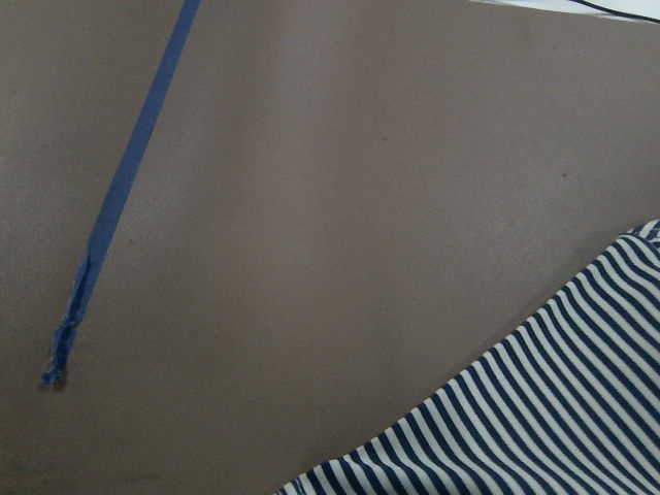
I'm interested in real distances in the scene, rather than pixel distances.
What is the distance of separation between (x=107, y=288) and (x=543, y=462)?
0.186m

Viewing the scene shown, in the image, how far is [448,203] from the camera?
0.229 m

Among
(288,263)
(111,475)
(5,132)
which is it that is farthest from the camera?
(5,132)

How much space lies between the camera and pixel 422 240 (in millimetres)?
220

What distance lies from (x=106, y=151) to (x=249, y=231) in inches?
3.36

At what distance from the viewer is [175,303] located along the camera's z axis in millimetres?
201

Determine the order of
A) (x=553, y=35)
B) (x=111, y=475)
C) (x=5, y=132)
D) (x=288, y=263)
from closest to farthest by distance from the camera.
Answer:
(x=111, y=475), (x=288, y=263), (x=5, y=132), (x=553, y=35)

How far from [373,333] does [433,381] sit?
3.0cm

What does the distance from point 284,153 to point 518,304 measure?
0.428 ft

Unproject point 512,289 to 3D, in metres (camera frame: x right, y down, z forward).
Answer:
(0.080, 0.017, 0.211)

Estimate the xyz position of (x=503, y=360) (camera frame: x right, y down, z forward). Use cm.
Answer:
(7.0, 4.5, 19.4)

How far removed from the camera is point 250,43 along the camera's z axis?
0.273 m

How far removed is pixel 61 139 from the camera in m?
0.238

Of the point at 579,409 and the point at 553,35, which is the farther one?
the point at 553,35

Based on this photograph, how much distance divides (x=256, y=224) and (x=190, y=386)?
7.6 centimetres

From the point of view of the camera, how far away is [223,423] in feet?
0.593

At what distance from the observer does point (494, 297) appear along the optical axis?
0.208m

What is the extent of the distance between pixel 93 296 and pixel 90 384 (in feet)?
0.121

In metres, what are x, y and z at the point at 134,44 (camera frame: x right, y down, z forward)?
(-0.110, -0.116, 0.270)

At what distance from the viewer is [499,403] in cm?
18.7

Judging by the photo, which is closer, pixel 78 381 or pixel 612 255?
pixel 78 381

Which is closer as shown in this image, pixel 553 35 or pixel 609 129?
pixel 609 129

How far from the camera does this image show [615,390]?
0.619 feet
